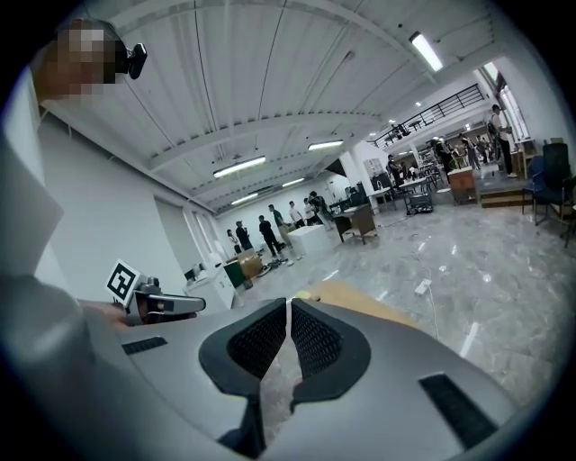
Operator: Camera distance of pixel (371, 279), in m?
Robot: 1.533
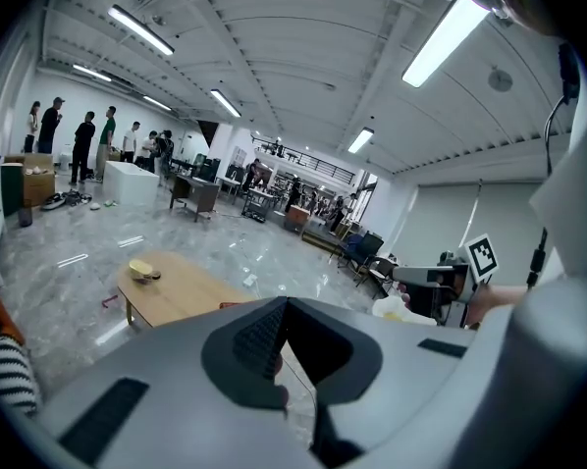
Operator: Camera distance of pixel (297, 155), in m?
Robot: 4.740
